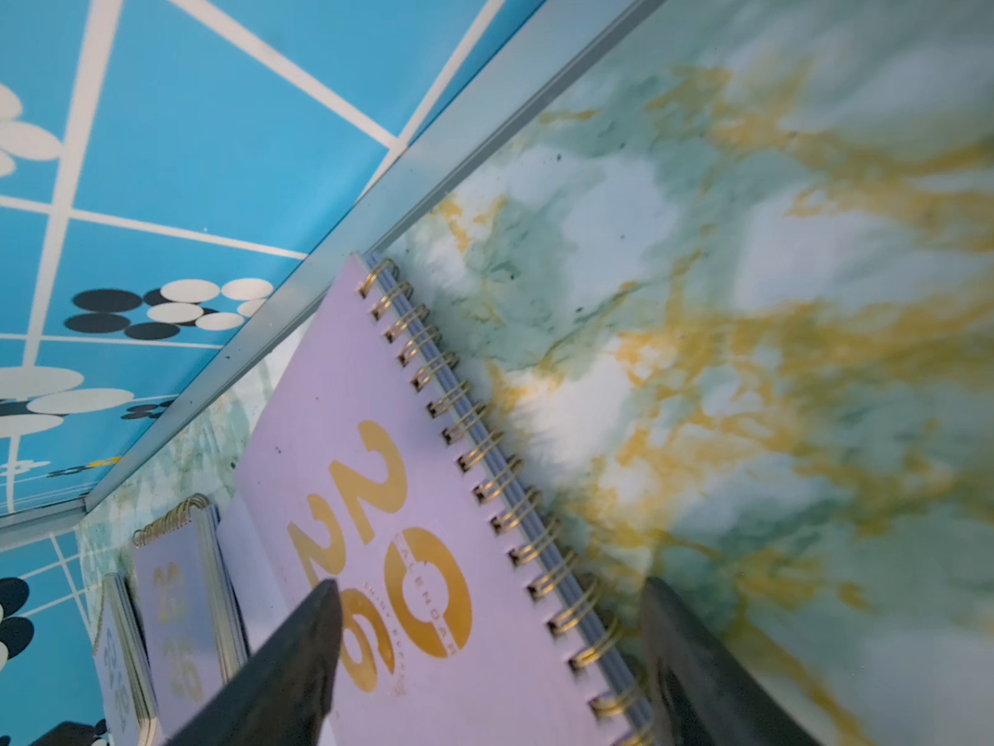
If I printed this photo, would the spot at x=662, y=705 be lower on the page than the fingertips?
yes

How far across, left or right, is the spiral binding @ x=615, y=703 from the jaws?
3.0 centimetres right

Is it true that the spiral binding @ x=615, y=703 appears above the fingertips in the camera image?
no

